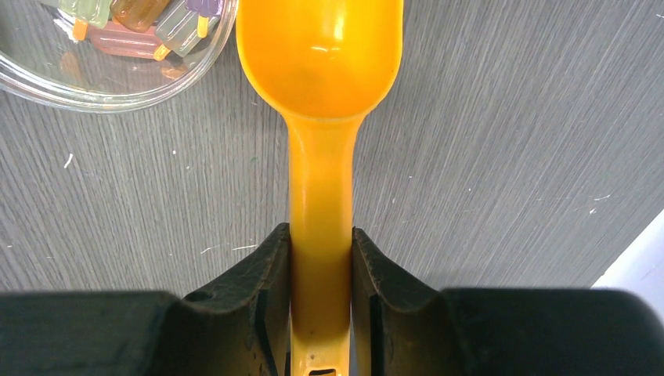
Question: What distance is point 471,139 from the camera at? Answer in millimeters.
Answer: It's about 234 mm away.

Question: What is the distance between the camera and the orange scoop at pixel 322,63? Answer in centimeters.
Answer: The depth is 12.5 cm.

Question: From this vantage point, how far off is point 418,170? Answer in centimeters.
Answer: Approximately 23.8 cm.

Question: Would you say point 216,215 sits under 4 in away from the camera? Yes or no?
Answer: No.

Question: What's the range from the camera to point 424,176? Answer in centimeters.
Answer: 24.3 cm from the camera.

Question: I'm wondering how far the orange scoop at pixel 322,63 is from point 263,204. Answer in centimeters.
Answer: Around 11.9 cm, point to point.

